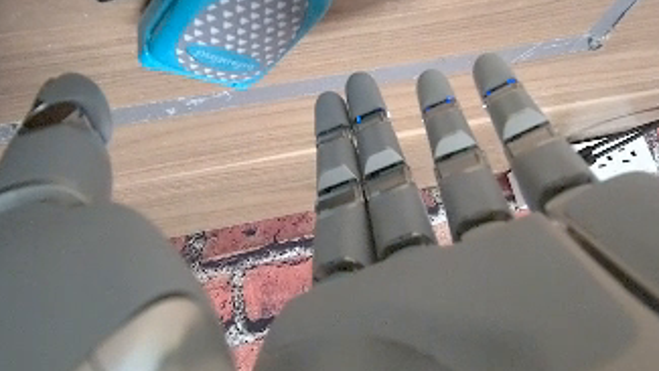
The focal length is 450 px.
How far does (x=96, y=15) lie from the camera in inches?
7.38

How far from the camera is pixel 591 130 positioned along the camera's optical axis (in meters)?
0.466

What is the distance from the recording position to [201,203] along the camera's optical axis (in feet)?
1.403

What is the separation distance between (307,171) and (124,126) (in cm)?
17.1

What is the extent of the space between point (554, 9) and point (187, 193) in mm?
308

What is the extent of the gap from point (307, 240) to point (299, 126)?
8.29 inches

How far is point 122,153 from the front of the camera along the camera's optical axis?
30.6 centimetres

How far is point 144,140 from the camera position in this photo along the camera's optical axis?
0.296 m

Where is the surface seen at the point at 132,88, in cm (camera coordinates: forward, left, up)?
(24.1, 10.4, 4.8)

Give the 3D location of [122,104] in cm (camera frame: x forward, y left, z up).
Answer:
(25.4, 11.5, 4.3)

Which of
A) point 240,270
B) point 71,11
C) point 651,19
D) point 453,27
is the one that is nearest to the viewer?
point 71,11

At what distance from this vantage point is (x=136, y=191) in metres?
0.369

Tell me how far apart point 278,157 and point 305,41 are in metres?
0.146

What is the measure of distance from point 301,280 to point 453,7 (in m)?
0.336

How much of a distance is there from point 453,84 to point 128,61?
0.204 m

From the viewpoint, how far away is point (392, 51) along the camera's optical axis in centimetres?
25.7

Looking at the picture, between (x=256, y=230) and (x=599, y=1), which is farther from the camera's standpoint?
(x=256, y=230)

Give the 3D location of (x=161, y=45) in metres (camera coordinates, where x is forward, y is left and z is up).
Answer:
(0.170, 0.063, 0.049)

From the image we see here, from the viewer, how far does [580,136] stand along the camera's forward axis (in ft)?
1.572

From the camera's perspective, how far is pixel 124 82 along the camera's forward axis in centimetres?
23.4

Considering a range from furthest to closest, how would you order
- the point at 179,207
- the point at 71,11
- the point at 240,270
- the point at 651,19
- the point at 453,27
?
the point at 240,270 > the point at 179,207 > the point at 651,19 > the point at 453,27 > the point at 71,11

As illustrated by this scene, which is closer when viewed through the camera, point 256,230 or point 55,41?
point 55,41

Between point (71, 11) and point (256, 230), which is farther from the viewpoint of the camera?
point (256, 230)
